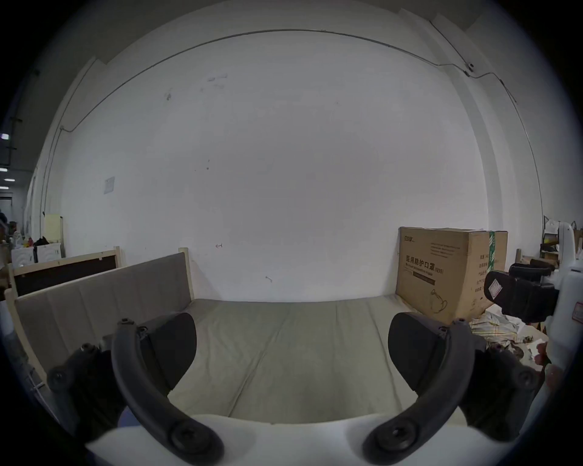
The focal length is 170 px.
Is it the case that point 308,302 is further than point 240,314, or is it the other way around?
point 308,302

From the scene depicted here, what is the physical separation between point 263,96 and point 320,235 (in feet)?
3.68

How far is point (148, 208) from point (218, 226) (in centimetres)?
68.2

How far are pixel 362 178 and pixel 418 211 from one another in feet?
1.72

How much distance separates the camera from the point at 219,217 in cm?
108.0

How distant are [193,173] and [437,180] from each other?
1.90 m

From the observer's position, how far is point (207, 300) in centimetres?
108.8

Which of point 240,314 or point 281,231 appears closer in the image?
point 240,314

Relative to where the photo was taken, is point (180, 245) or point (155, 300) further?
point (180, 245)

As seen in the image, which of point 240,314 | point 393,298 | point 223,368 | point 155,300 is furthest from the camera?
point 393,298

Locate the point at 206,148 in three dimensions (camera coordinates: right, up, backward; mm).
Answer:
(-608, 612, -1049)

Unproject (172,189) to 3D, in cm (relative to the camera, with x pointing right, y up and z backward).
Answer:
(-88.7, 33.4, -106.4)

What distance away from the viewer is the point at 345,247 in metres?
1.09

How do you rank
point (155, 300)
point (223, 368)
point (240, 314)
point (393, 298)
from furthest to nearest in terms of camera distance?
point (393, 298)
point (240, 314)
point (155, 300)
point (223, 368)

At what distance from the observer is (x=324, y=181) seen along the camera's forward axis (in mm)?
1069

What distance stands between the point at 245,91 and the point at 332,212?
1.16m

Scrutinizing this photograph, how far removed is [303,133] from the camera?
41.24 inches

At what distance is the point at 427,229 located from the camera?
78.3 cm

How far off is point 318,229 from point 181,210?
3.211 feet

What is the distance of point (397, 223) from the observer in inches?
42.63

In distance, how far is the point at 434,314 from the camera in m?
0.65

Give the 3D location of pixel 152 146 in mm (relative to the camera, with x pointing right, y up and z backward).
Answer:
(-1195, 750, -1039)

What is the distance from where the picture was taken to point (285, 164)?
41.81 inches
